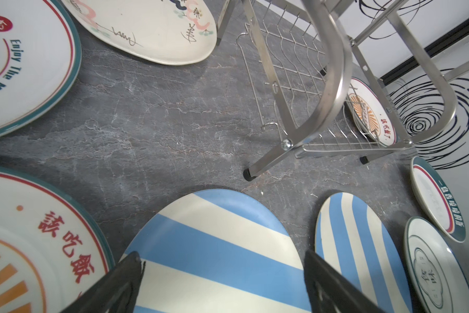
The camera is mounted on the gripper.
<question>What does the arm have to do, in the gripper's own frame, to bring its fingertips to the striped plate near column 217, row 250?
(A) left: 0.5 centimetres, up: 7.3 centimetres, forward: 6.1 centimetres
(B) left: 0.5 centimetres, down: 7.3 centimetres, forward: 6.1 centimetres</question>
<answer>B</answer>
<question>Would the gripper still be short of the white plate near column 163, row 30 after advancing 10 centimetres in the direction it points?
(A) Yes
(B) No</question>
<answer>A</answer>
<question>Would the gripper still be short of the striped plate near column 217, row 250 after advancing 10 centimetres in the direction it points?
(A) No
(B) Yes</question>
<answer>A</answer>
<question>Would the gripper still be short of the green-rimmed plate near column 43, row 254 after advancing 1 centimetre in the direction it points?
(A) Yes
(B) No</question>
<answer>A</answer>
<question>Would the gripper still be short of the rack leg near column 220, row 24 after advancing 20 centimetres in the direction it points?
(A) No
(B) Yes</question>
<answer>B</answer>
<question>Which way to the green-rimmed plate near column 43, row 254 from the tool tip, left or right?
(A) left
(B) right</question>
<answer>A</answer>
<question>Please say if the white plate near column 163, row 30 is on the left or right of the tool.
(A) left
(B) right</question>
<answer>A</answer>
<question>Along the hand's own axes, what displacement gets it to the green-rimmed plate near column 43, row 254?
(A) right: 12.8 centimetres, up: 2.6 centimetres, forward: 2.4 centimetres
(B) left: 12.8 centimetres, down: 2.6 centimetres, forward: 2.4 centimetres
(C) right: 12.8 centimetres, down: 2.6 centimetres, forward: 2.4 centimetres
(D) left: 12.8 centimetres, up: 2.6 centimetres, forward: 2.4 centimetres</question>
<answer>B</answer>
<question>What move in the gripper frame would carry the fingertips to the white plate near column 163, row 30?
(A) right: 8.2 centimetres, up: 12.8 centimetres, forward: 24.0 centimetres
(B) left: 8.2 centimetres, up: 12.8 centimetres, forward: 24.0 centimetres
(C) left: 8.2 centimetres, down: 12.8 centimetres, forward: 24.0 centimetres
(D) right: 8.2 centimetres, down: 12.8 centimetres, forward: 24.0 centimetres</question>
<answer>B</answer>
